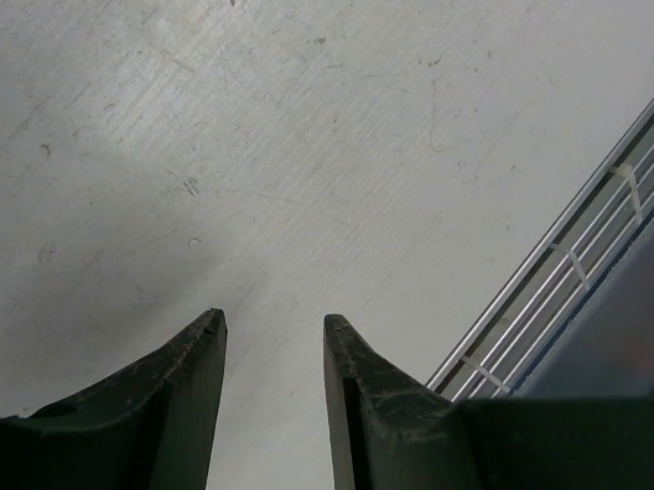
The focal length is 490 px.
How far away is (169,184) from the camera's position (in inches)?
6.17

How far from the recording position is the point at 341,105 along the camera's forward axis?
7.30 inches

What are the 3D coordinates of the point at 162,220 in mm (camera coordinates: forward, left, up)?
(160, 55, 8)

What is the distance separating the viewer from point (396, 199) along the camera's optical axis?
0.731 ft

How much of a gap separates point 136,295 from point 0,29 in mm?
87

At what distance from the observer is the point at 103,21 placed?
0.129m

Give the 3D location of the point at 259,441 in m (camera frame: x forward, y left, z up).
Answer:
(0.232, 0.033, -0.096)

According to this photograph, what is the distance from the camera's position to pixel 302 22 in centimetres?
16.4

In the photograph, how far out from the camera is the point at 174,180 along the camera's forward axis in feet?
0.515

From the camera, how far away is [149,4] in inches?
5.27

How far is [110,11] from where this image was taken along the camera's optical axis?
129 mm

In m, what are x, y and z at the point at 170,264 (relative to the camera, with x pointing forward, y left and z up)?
(0.167, 0.055, -0.007)

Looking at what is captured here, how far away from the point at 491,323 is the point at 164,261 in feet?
0.795

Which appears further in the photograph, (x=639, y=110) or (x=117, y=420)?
(x=639, y=110)

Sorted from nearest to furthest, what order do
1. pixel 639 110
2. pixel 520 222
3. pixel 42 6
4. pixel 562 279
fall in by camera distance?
pixel 42 6
pixel 520 222
pixel 639 110
pixel 562 279

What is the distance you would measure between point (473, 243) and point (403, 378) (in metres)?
0.191

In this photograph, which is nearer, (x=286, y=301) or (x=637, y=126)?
(x=286, y=301)

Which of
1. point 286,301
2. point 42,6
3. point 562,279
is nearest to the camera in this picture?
point 42,6

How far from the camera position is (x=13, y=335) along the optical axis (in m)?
0.143

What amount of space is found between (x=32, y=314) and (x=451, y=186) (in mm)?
187

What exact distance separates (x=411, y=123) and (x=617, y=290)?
30.9cm

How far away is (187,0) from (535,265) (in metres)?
0.286
